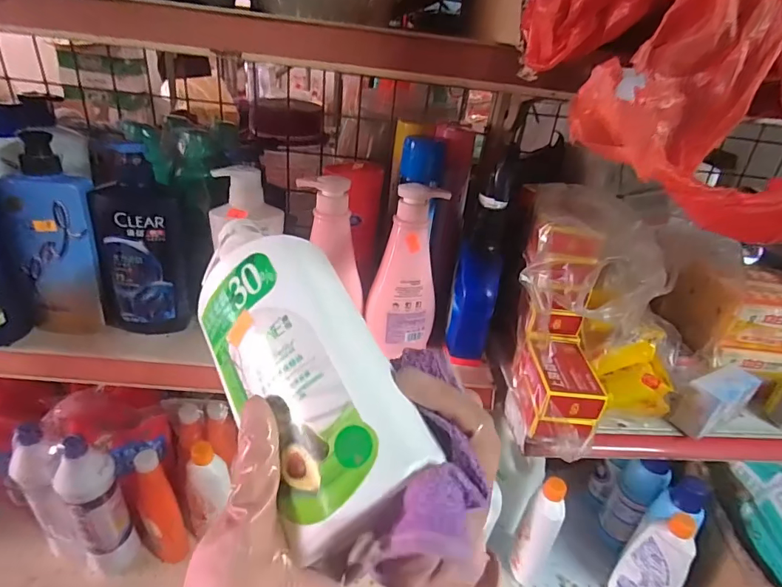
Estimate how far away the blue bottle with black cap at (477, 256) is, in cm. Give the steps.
Edge pixels: (501, 159), (471, 362)
Real size ≈ 24.2 cm
Size in pixels = sqrt((501 - 471)^2 + (362 - 159)^2) = 205 px
Focal length ≈ 450 px
Distance from the camera = focal length * real size / size in pixels = 450 * 24.2 / 205 = 53.1 cm
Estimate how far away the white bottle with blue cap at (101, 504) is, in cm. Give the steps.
Edge pixels: (71, 435), (115, 573)
Real size ≈ 21.6 cm
Size in pixels = sqrt((115 - 71)^2 + (573 - 435)^2) = 145 px
Distance from the camera = focal length * real size / size in pixels = 450 * 21.6 / 145 = 67.0 cm
